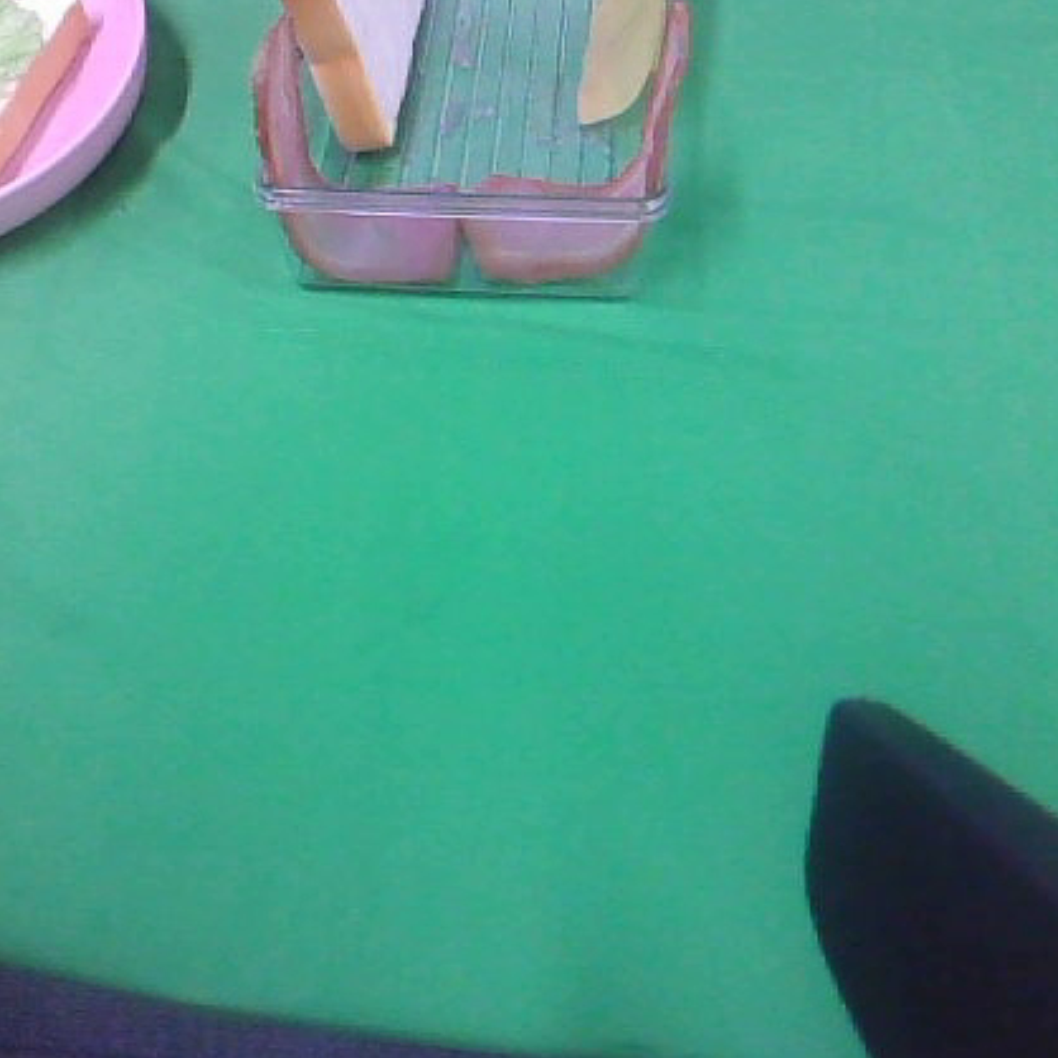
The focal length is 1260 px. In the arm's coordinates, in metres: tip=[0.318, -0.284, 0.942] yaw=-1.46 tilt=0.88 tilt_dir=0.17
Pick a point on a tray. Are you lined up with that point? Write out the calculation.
Tray: at (464, 239)
Spot straight below the gripper: (446, 1018)
Gap right in the image ≈ 0.011 m
Gap up in the image ≈ 0.237 m
Image right, in the arm's axes = (cos(yaw), sin(yaw)) = (cos(-1.46), sin(-1.46)) = (0.111, -0.994)
Image up, in the arm's axes = (-sin(yaw), cos(yaw)) = (0.994, 0.111)
Move = gap right * image right + gap up * image up = 0.011 * (0.111, -0.994) + 0.237 * (0.994, 0.111) = (0.237, 0.015) m
New position = tip + move = (0.318, -0.284) + (0.237, 0.015) = (0.555, -0.269) m
Distance to move = sqrt(0.237^2 + 0.015^2) = 0.237 m
Lined up (within 0.02 m)? 0.237 >= 0.02, so no
